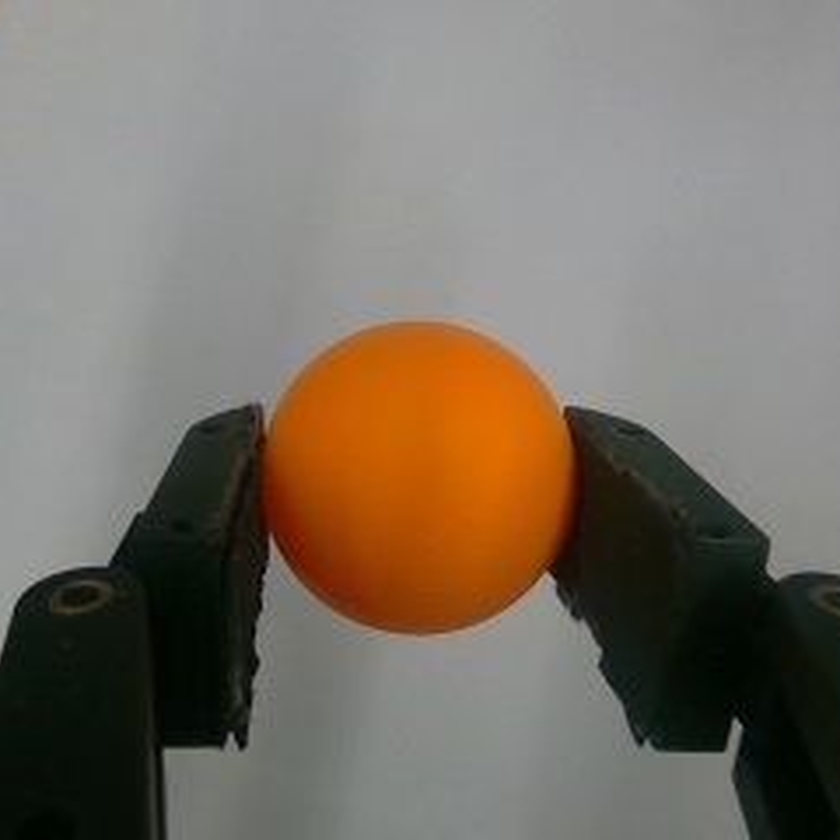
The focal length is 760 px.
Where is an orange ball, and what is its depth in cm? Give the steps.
Position in the image: (414, 446)
Opposite edges: (264, 477), (572, 477)
Size in the image = 572 - 264 = 308 px
Real size ≈ 3.4 cm
Distance from the camera = focal length × real size / size in the image = 760 × 3.4 / 308 = 8.4 cm
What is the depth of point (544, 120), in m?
0.265
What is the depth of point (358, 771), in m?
0.235
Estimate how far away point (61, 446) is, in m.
0.280
